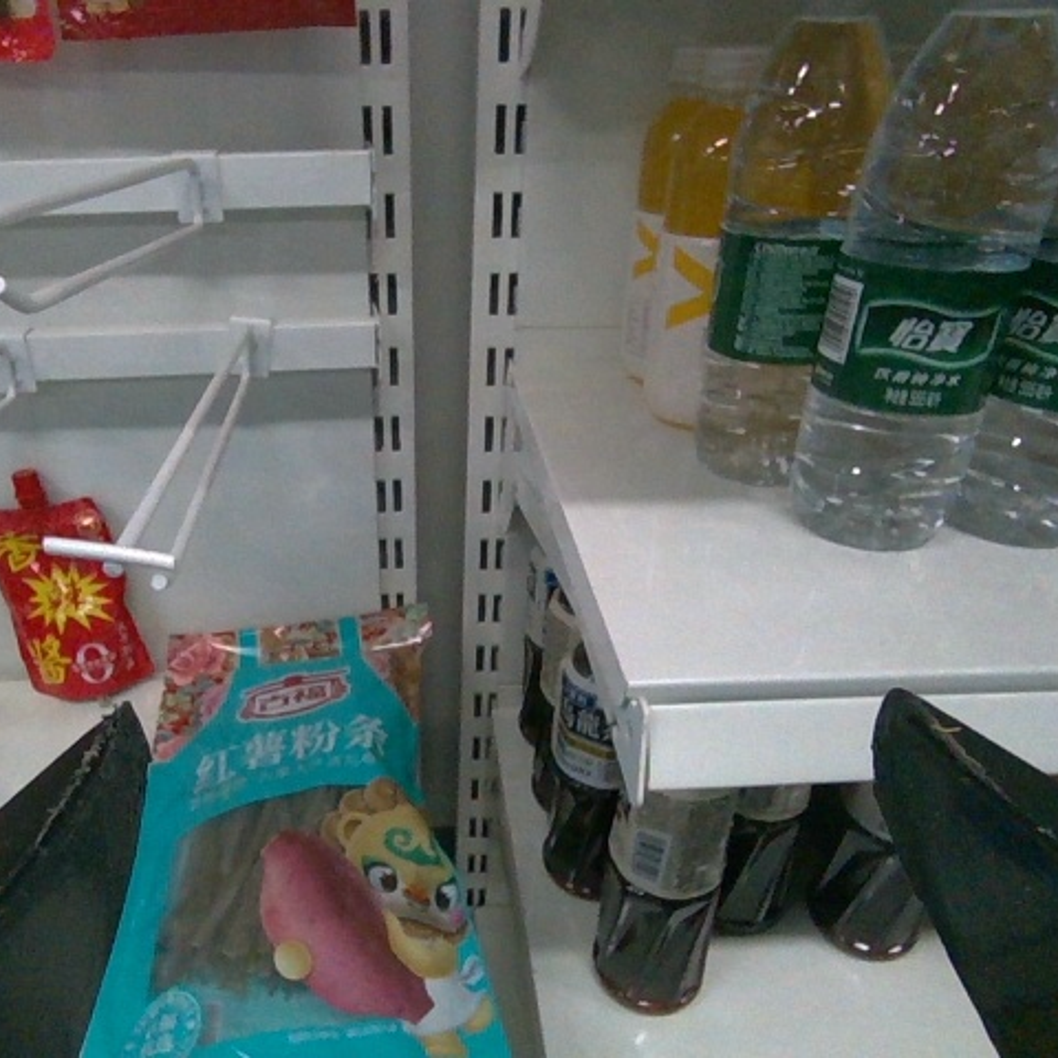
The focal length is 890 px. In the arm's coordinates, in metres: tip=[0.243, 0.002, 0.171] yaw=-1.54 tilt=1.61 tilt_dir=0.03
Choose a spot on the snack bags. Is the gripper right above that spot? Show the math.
Snack bags: at (294, 860)
Where the gripper would land: below the image
Gap right in the image ≈ -0.080 m
Gap up in the image ≈ 0.262 m
Image right, in the arm's axes = (cos(yaw), sin(yaw)) = (cos(-1.54), sin(-1.54)) = (0.031, -1.000)
Image up, in the arm's axes = (-sin(yaw), cos(yaw)) = (1.000, 0.031)
Move = gap right * image right + gap up * image up = -0.080 * (0.031, -1.000) + 0.262 * (1.000, 0.031) = (0.260, 0.088) m
Target = tip + move = (0.243, 0.002) + (0.260, 0.088) = (0.503, 0.090) m
Distance to move = sqrt(0.260^2 + 0.088^2) = 0.274 m
Lined up (within 0.02 m)? 0.274 >= 0.02, so no
